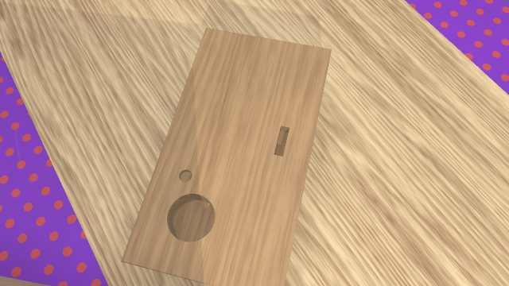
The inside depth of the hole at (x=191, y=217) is 0.6 inches.
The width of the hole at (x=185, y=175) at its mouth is 0.3 inches.
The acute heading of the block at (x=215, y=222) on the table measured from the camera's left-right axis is 76°.
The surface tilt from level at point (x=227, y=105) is 0°.
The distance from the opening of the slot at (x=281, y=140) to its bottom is 0.3 inches.
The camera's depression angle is 67°.
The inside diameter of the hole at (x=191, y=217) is 1.2 inches.
